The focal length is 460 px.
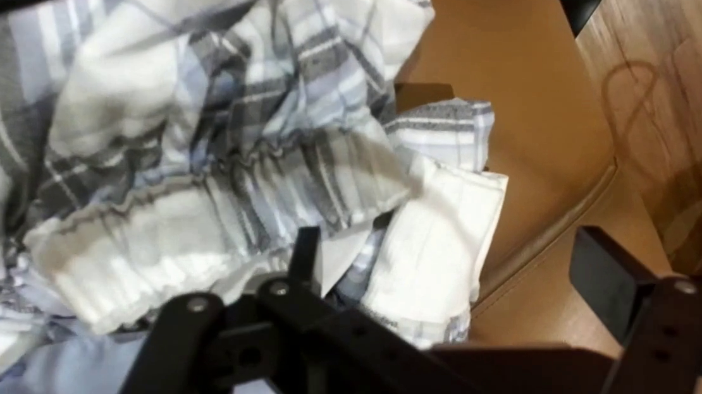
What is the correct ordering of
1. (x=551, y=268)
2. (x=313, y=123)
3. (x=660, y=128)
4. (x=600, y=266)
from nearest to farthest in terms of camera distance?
(x=600, y=266)
(x=313, y=123)
(x=551, y=268)
(x=660, y=128)

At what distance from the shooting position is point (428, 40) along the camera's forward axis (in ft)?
0.801

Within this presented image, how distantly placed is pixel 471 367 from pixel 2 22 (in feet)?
0.513

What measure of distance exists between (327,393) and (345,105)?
101 millimetres

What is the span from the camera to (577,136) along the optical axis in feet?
1.041

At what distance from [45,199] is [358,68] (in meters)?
0.112

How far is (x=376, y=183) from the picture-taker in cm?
17.8

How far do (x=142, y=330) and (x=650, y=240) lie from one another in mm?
379

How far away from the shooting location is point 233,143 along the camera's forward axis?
160mm

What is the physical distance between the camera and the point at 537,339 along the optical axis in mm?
347

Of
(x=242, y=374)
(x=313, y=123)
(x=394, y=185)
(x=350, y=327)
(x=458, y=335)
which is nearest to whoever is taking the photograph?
(x=350, y=327)

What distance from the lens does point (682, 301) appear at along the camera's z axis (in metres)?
0.108

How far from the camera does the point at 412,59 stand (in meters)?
0.240

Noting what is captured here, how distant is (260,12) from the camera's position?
153mm

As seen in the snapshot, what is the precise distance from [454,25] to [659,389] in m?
0.216

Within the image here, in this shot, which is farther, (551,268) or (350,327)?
(551,268)

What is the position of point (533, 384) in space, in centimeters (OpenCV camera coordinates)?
(3.4, 3.5, 8.6)

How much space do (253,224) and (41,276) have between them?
0.240 feet

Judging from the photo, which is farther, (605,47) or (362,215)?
(605,47)

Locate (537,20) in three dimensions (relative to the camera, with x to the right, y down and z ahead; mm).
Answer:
(112, -106, 277)

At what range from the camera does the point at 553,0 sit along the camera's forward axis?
11.11 inches

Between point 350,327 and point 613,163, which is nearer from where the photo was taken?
point 350,327

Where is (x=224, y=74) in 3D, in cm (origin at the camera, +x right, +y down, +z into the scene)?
(-4.1, -3.9, 15.1)
